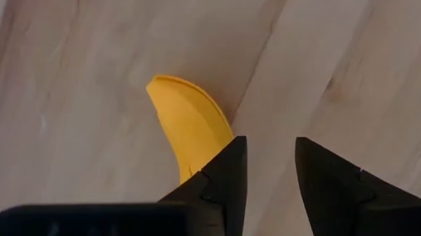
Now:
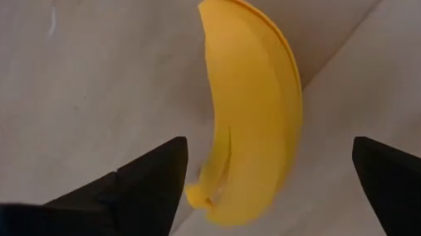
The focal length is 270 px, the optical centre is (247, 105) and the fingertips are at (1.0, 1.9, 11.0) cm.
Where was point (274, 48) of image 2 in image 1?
[204, 107]
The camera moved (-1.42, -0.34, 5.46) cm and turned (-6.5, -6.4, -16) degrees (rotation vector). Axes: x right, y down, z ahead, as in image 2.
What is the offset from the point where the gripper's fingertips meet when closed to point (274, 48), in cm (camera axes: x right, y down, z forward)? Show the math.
Match in image 1: (204, 107)
Lens distortion: small
Without the rotation = (204, 107) rotated by (6.5, 6.4, 16) degrees = (239, 69)
Parallax in x = 239 − 274 = -35 px
Pixels from centre = 239 − 247 = -8 px
Depth = (focal length × move right − pixels from centre × move ahead) / parallax = (270 × (-1.42) − (-8) × 5.46) / (-35) = (-383.4 − (-43.68)) / (-35) = -339.72 / (-35) = 9.7 cm
Right of the camera = (x − centre x) × depth / focal length = (274 − 247) × 9.7 / 270 = 1.0 cm
Down from the camera = (y − centre y) × depth / focal length = (48 − 105) × 9.7 / 270 = -2.0 cm
Offset = (right, down, depth) − fingertips = (1.0, -2.0, 9.7) − (1.0, 1.9, 11.0) = (0.0, -3.9, -1.3) cm
Between the fingers? no
